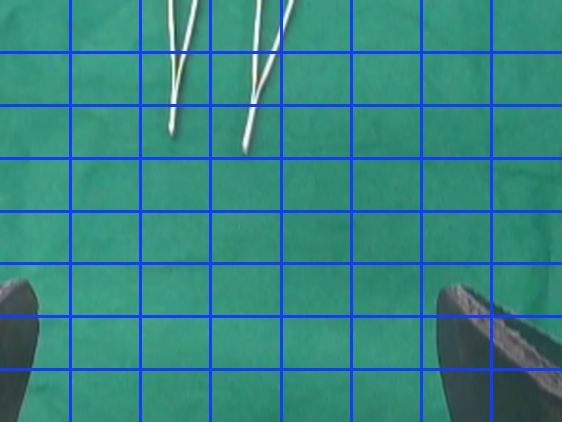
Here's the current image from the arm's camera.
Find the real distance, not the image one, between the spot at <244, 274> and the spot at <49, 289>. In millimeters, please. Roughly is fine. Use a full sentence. The segment joining the spot at <244, 274> and the spot at <49, 289> has a length of 90 mm.
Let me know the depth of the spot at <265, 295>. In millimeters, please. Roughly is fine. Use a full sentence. The spot at <265, 295> has a depth from the camera of 335 mm.
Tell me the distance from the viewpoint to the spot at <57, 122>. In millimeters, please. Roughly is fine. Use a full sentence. Seen from the camera, the spot at <57, 122> lies at a depth of 349 mm.
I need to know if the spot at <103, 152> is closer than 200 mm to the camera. No.
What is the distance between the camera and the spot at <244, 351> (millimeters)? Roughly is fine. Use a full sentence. From the lens, the spot at <244, 351> is about 331 mm away.
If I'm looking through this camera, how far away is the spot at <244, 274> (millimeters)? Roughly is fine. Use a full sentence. The spot at <244, 274> sits 336 mm from the camera.
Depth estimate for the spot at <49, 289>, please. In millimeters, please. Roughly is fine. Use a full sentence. The spot at <49, 289> has a depth from the camera of 337 mm.
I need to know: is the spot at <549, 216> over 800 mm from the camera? No.
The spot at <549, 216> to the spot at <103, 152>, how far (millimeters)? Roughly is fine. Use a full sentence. The real-world distance between the spot at <549, 216> and the spot at <103, 152> is approximately 208 mm.
